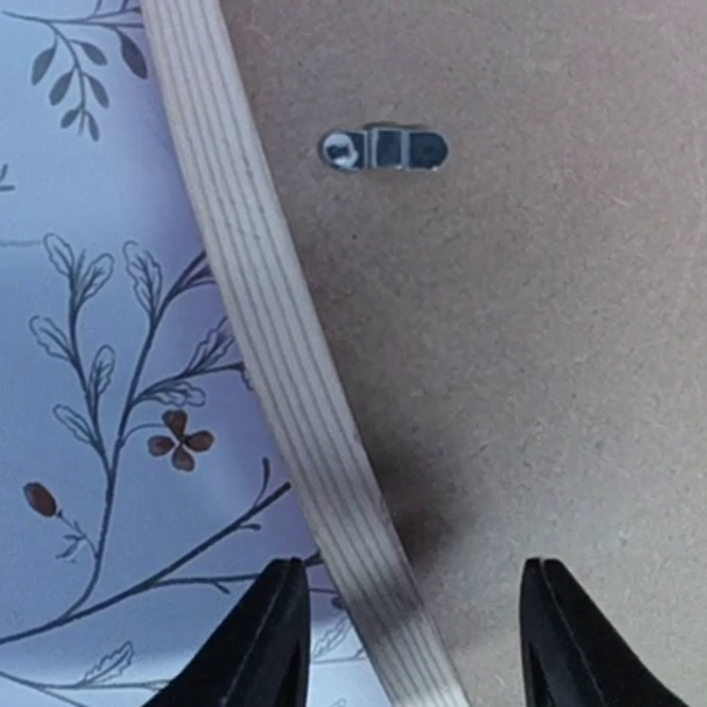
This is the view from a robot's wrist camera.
The left/right displacement of the small metal turn clip relative to the tool tip is 0.007 metres left.
The approach-axis offset between the TCP and the small metal turn clip is 0.049 metres.
To point right at the small metal turn clip, the image-frame shift for the gripper is up.
